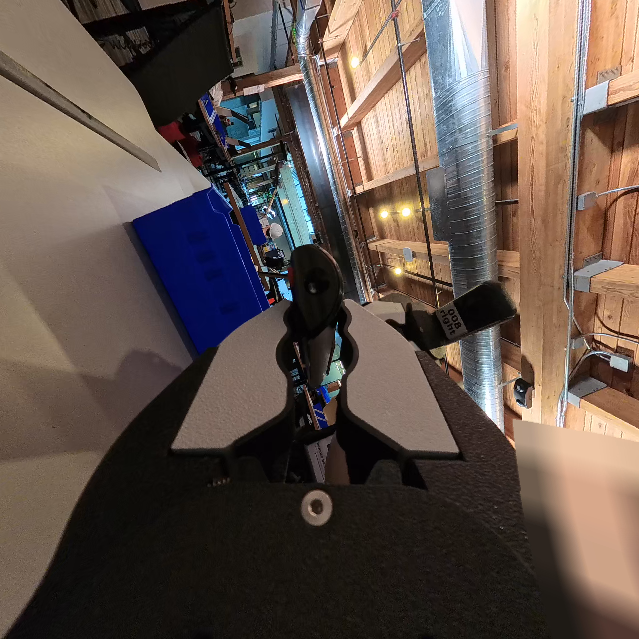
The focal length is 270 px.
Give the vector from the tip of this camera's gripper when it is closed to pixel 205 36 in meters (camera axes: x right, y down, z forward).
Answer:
(-0.398, -0.983, 0.795)

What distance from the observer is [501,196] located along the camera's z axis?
2.981m

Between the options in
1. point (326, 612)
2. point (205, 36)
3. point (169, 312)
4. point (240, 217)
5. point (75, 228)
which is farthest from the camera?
point (240, 217)

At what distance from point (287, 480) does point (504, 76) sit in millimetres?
3747

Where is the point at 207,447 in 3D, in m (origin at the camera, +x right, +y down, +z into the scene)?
(-0.026, 0.030, 0.063)

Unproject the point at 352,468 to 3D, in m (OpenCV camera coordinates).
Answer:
(0.046, 0.203, 0.367)

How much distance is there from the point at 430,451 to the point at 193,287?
337mm

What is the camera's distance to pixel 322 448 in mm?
916

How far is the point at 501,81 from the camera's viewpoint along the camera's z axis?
100.58 inches

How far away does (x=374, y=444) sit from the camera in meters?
0.067

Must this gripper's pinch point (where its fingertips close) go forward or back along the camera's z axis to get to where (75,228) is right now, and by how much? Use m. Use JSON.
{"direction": "forward", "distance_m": 0.066}

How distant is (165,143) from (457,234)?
2.528 meters

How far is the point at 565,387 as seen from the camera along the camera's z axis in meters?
2.611

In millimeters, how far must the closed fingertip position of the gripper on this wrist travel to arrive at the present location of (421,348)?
196

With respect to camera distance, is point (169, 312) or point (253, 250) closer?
point (169, 312)

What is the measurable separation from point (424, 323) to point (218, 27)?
129.1 centimetres

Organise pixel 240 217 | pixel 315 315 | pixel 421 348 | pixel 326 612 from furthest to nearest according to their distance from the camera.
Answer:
pixel 240 217, pixel 421 348, pixel 315 315, pixel 326 612

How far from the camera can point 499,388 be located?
310.3 cm

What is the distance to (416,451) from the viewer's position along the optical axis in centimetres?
6.3

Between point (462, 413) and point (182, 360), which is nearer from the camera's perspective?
point (462, 413)

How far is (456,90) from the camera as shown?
2037 mm

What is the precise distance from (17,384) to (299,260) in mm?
149

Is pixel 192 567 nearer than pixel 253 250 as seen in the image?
Yes

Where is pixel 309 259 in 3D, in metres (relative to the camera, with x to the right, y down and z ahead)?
(-0.004, -0.025, 0.111)

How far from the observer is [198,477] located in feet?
0.187

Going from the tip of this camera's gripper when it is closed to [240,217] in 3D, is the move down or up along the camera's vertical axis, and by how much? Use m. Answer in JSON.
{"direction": "up", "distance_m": 0.668}

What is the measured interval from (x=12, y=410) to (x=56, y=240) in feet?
0.404
